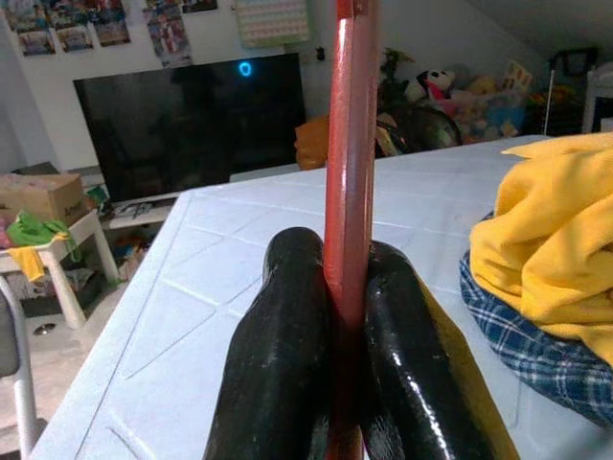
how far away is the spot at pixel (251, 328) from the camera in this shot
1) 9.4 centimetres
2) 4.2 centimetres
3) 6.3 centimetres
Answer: 3
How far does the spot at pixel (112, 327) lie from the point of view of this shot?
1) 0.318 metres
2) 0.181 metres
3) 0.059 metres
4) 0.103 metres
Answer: 1
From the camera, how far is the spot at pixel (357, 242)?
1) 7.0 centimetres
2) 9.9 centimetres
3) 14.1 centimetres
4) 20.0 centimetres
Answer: 1
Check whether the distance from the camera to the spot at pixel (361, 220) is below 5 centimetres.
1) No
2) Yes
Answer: 1
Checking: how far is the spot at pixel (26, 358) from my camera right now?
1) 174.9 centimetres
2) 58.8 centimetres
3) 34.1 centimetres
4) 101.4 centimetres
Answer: 2
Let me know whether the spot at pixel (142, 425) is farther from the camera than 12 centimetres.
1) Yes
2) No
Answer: 1
